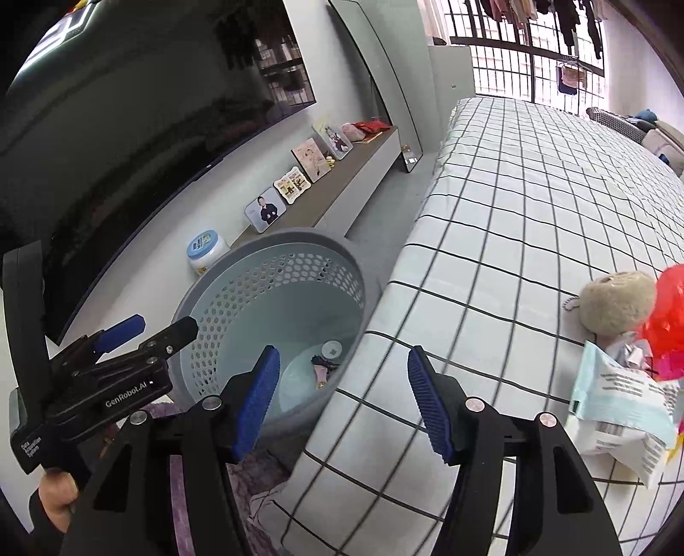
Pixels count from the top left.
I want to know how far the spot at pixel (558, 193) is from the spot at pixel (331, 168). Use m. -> Around 1.118 m, point to point.
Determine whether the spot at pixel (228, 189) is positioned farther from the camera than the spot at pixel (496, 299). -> Yes.
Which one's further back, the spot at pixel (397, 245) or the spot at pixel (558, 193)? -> The spot at pixel (397, 245) lies farther out.
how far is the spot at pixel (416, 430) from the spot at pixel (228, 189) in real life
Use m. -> ~0.994 m
